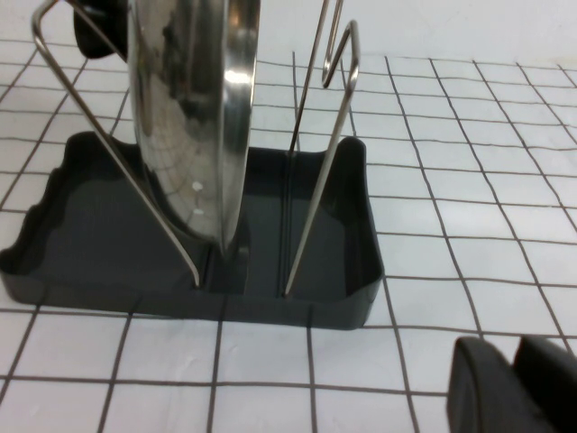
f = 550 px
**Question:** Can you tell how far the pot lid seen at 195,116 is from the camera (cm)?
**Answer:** 19.1cm

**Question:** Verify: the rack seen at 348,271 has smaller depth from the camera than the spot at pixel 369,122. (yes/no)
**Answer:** yes

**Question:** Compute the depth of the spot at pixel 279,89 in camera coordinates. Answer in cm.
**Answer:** 49.7cm

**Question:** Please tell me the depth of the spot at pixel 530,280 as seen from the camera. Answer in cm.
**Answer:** 34.8cm

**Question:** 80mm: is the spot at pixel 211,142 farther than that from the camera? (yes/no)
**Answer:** yes

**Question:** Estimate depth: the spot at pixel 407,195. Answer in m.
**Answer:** 0.401m

